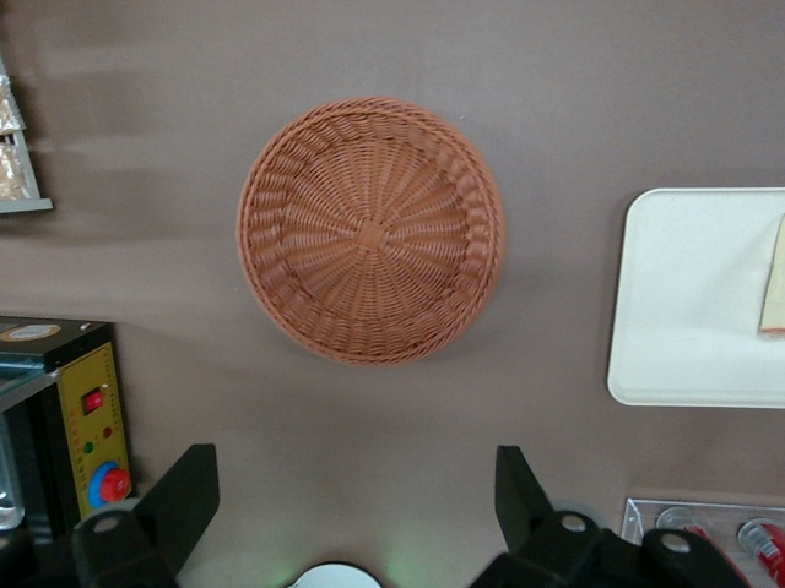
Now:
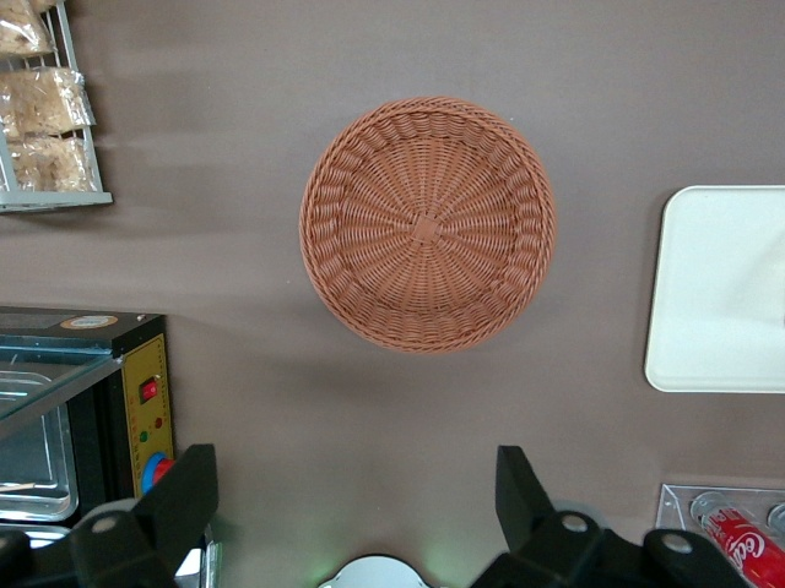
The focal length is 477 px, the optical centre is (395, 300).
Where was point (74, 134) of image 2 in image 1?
[6, 138]
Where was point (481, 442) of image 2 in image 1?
[439, 453]
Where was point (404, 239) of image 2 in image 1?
[349, 246]
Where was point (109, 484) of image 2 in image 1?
[50, 498]
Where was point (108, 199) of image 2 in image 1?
[48, 205]
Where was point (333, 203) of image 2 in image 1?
[274, 209]
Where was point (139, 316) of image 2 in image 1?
[84, 325]
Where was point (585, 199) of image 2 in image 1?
[542, 202]
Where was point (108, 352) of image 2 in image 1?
[40, 366]
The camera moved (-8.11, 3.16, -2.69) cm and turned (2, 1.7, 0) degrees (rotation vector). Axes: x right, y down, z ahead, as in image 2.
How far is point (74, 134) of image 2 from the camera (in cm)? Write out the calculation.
Match in image 1: (6, 138)
Lens distortion: small
Without the rotation = (6, 138) rotated by (-2, -1.7, 0) degrees = (-14, 153)
Parallax in x = -14 − 74 = -88 px
Pixels from centre = -14 − 395 = -409 px
Depth = (focal length × move right − pixels from centre × move ahead) ÷ parallax = (477 × (-8.11) − (-409) × (-2.69)) ÷ (-88) = (-3868.47 − 1100.21) ÷ (-88) = -4968.68 ÷ (-88) = 56.5 cm
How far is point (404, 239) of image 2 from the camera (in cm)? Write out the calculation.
Match in image 1: (349, 246)
Lens distortion: small
Without the rotation = (349, 246) rotated by (-2, -1.7, 0) degrees = (335, 263)
Parallax in x = 335 − 404 = -69 px
Pixels from centre = 335 − 395 = -60 px
Depth = (focal length × move right − pixels from centre × move ahead) ÷ parallax = (477 × (-8.11) − (-60) × (-2.69)) ÷ (-69) = (-3868.47 − 161.4) ÷ (-69) = -4029.87 ÷ (-69) = 58.4 cm
